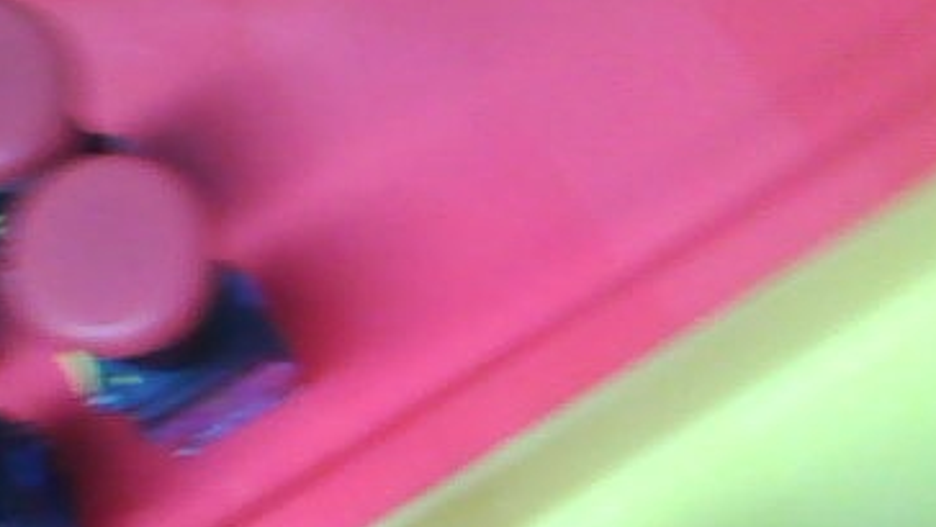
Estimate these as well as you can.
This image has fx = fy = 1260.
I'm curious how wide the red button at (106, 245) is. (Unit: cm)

3.6 cm

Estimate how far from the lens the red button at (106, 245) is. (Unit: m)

0.222 m

